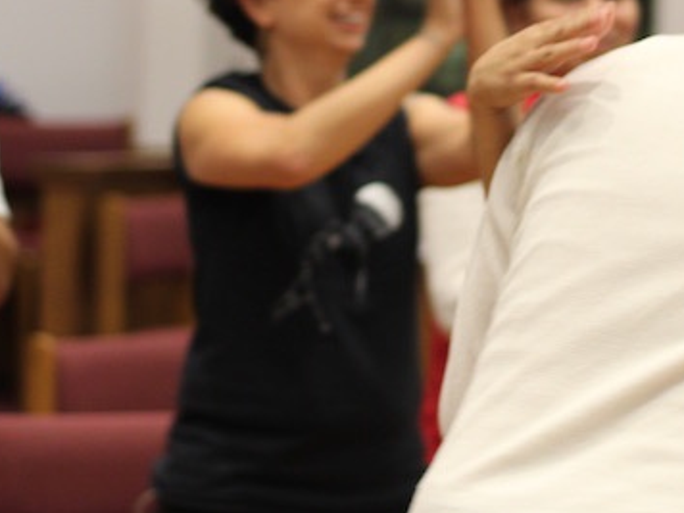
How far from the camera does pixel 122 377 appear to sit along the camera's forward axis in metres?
4.60

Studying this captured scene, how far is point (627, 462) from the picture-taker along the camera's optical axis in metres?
1.84

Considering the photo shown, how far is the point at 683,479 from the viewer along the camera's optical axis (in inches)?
71.4

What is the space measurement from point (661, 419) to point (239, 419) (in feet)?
4.78

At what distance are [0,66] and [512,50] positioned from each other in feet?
22.8

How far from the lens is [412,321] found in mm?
3397

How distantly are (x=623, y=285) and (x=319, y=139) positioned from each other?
4.45 ft

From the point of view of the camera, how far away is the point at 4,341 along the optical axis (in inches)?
280

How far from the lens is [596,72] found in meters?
2.06

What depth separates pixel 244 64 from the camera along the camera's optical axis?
837cm

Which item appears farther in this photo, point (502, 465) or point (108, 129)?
point (108, 129)

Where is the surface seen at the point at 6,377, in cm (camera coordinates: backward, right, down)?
(-718, -109, 39)

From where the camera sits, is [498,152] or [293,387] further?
[293,387]

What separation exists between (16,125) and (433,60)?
5001 mm

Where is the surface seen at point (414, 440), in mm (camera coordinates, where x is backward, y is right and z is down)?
(-3332, 112, 284)

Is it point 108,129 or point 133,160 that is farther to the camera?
point 108,129

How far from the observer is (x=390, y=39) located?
8692 mm

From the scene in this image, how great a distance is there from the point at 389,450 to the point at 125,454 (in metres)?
0.98

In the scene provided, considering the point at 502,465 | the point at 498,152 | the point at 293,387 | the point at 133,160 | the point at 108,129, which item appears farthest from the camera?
the point at 108,129

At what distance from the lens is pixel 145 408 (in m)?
4.61

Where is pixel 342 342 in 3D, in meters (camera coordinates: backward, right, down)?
(-3.25, 0.00, 0.13)

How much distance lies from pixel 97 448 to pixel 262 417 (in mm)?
964

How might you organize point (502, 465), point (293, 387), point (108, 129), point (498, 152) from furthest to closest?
point (108, 129), point (293, 387), point (498, 152), point (502, 465)
